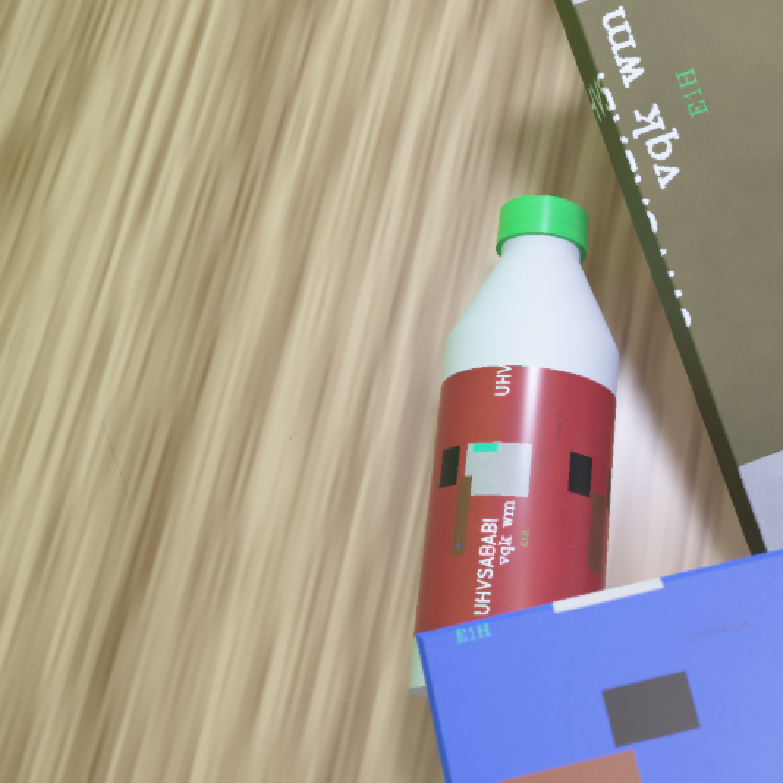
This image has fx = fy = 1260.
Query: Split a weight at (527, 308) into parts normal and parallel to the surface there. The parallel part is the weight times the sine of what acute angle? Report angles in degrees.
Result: 25 deg
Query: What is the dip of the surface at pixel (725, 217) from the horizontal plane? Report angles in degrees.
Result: 22 deg
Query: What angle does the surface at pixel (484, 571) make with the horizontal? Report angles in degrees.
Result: 15 deg
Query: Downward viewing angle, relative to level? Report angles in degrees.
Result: 69 deg
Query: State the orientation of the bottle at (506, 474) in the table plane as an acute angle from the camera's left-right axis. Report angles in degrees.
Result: 83 deg
